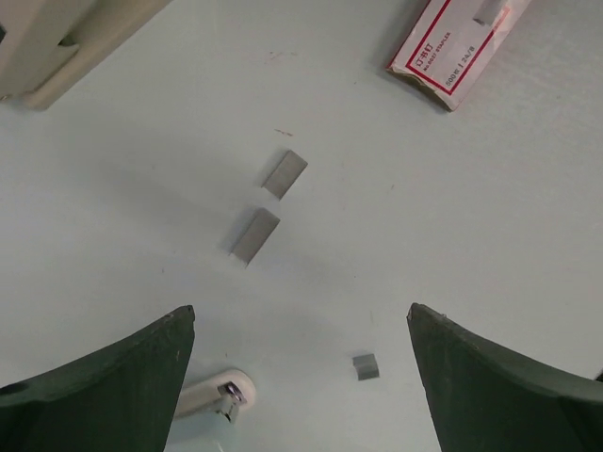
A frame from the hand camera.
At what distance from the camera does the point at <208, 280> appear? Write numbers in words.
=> Twenty-four centimetres
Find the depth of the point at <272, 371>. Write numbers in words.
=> Twenty-six centimetres
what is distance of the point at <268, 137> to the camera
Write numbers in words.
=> Twenty centimetres
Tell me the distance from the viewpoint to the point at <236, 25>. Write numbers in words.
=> Eighteen centimetres
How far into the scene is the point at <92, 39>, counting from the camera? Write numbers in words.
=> Nineteen centimetres
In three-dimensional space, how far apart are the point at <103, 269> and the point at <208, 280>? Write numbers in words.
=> Seven centimetres
